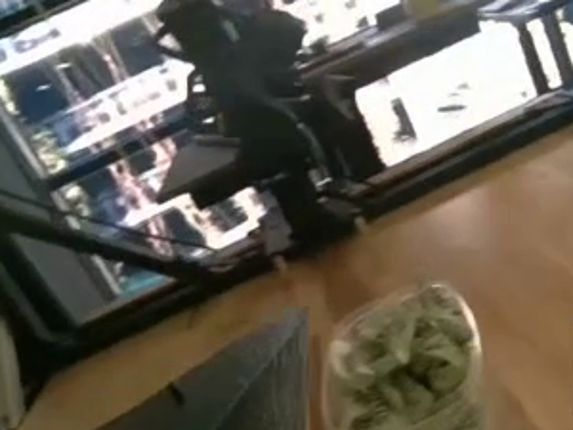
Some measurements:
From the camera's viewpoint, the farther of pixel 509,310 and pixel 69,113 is pixel 69,113.
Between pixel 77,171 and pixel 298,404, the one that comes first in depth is pixel 298,404.
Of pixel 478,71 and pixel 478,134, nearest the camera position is pixel 478,134.
